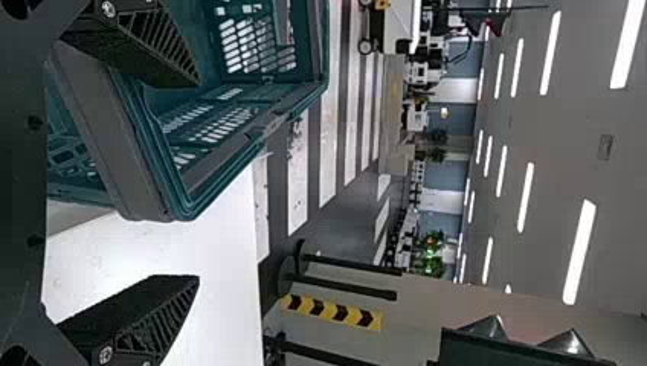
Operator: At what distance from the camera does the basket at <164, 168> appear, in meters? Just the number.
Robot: 0.19
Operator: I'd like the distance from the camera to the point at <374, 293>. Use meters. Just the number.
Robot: 2.36
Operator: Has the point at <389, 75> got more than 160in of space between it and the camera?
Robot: yes
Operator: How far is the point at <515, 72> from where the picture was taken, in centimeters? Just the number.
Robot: 759
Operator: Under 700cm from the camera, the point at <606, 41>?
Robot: yes
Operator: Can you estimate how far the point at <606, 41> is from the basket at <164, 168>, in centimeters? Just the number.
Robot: 483
